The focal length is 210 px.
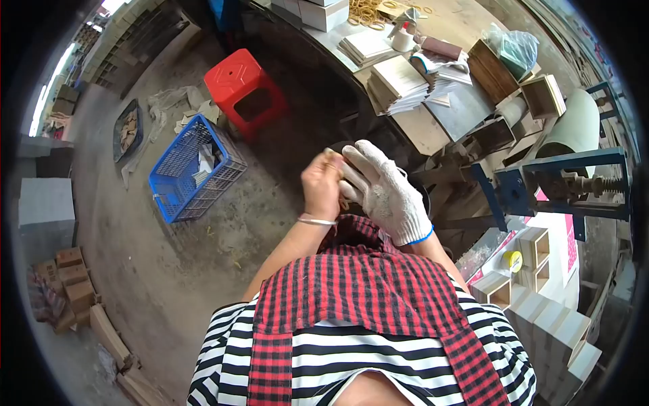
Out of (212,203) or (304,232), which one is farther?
(212,203)

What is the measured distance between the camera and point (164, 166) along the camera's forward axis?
1085 millimetres

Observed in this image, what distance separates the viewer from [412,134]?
0.52 meters

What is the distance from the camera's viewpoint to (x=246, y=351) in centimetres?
15.0

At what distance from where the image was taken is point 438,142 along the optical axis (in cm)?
51.5

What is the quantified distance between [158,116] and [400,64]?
82.00 inches

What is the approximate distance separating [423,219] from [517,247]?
714 mm

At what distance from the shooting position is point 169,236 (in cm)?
133.2

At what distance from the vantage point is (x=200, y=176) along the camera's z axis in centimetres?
121.2

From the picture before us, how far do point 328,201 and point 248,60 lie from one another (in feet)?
3.19

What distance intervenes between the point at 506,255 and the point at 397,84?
73.5cm

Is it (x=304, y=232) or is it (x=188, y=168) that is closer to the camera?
(x=304, y=232)

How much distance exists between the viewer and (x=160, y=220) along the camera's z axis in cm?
133.2

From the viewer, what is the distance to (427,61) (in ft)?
1.15

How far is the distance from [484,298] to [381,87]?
2.385 feet

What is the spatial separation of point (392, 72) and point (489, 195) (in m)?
0.46

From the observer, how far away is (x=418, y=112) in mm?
514

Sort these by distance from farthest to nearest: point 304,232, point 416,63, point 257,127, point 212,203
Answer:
point 212,203 → point 257,127 → point 416,63 → point 304,232

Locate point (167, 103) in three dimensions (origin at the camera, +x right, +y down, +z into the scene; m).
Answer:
(-1.521, -1.049, 1.289)

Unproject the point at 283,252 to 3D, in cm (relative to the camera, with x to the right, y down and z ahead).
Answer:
(-7.4, 6.0, 32.6)

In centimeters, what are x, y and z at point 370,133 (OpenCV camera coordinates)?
(26.3, -51.4, 123.0)

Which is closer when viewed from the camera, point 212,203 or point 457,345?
point 457,345

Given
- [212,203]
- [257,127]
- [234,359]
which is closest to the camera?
[234,359]
